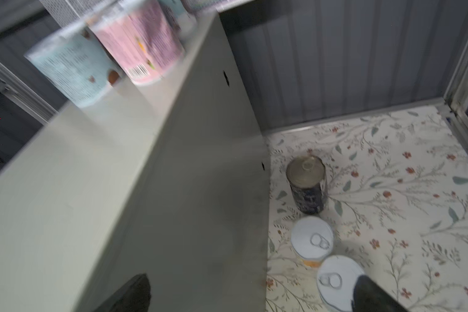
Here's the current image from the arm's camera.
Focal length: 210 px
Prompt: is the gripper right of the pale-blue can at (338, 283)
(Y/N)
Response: N

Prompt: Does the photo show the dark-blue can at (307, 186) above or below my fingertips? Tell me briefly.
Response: The dark-blue can at (307, 186) appears above the fingertips in the photo.

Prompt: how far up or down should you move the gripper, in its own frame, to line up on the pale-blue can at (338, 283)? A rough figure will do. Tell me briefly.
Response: Move 20 centimetres down.

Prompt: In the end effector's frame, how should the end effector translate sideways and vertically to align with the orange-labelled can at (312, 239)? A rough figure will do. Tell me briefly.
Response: You'd move 11 centimetres right and 18 centimetres down.

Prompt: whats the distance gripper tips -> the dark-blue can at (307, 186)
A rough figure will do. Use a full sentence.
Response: Measured at the fingertips, my distance to the dark-blue can at (307, 186) is 31 centimetres.

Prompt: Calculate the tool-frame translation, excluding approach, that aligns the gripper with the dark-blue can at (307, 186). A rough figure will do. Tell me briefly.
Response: Move 11 centimetres right and 11 centimetres down.

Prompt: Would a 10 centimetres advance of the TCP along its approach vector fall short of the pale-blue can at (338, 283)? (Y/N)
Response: Y

